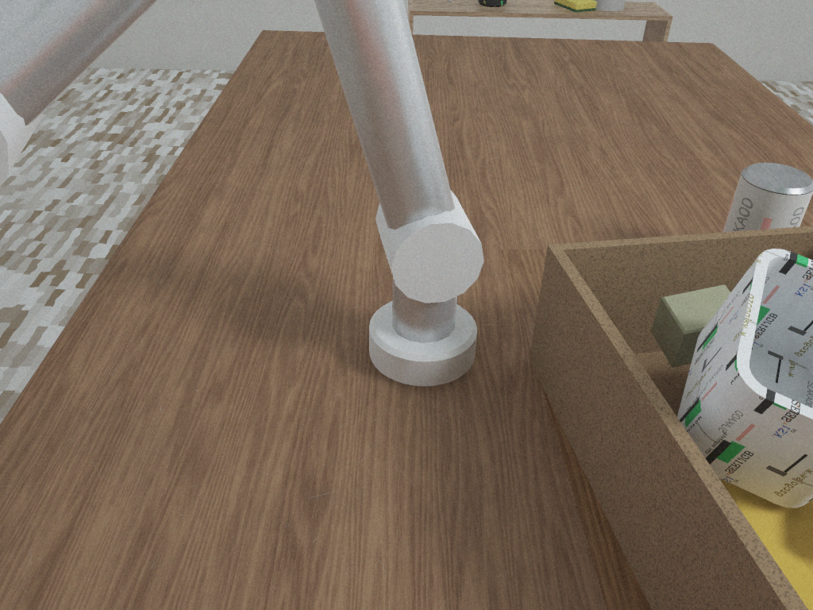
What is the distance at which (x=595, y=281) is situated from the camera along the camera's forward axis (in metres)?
0.591

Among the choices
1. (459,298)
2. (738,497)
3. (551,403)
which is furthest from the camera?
(459,298)

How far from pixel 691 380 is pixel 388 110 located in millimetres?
271

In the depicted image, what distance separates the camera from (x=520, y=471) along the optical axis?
0.535 metres

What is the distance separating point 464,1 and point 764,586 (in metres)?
2.121

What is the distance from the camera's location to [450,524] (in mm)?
494

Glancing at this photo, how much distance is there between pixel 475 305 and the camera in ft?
2.328

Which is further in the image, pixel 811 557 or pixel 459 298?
pixel 459 298

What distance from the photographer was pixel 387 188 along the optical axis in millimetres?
521

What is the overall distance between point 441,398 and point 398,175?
0.643 feet

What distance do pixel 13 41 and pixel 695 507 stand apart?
426mm

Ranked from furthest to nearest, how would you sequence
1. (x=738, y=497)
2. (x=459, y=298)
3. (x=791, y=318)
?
(x=459, y=298) → (x=791, y=318) → (x=738, y=497)

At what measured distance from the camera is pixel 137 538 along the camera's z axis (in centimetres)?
47.9

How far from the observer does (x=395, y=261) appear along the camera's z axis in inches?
21.08

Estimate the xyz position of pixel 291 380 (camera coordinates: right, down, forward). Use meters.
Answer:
(-0.099, 0.065, 0.612)

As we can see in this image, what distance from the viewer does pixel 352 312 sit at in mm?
695

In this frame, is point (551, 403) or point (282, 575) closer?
point (282, 575)

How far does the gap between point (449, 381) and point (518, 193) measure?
38.6 cm

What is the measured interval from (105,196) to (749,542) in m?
2.643

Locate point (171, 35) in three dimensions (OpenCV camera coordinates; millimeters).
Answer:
(-1228, -1406, 3714)

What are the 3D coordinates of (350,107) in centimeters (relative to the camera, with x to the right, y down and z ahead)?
(-3.9, -13.7, 49.4)

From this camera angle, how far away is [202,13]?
3.655m
